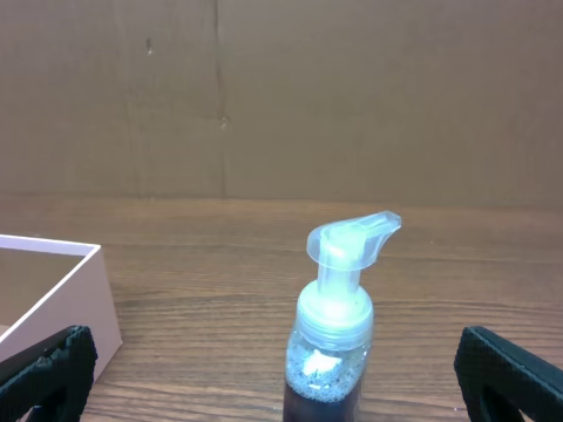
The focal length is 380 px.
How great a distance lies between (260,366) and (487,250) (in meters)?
0.350

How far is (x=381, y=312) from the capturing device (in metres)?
0.394

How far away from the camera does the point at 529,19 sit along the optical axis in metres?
0.506

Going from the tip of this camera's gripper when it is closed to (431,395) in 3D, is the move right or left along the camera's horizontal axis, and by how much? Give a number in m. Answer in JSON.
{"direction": "right", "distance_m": 0.122}

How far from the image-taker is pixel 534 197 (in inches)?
24.31

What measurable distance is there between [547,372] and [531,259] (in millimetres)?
500

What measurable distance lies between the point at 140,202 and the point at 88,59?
8.94 inches

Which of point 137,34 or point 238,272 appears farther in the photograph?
point 137,34

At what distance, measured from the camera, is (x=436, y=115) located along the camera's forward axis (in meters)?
0.565

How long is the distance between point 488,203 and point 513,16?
273 millimetres

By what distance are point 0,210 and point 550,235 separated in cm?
82.8

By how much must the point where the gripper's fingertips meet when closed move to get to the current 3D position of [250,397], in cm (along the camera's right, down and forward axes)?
(-2.1, 11.2, 20.2)

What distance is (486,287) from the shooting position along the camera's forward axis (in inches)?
17.07

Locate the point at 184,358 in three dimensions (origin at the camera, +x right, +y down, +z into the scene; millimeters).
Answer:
(-85, 129, 331)

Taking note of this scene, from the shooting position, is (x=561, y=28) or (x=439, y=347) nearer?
(x=439, y=347)

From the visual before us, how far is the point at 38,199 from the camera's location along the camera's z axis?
622 millimetres

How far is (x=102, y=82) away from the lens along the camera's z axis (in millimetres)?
558

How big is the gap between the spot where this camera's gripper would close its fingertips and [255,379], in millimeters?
243

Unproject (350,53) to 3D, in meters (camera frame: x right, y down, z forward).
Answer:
(0.095, -0.220, 0.531)

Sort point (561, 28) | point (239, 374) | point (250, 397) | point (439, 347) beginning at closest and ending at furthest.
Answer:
point (250, 397) → point (239, 374) → point (439, 347) → point (561, 28)

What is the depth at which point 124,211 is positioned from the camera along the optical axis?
0.589 m

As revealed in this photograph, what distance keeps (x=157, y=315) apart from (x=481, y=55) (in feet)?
1.749

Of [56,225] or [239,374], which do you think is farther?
[56,225]

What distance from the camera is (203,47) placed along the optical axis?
0.533m

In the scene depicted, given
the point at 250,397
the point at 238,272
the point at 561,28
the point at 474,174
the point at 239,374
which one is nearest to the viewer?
the point at 250,397

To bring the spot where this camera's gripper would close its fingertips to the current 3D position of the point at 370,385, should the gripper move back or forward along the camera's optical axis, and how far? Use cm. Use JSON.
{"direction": "forward", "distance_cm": 21.8}

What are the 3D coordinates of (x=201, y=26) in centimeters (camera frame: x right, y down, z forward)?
(-11.2, -25.6, 52.1)
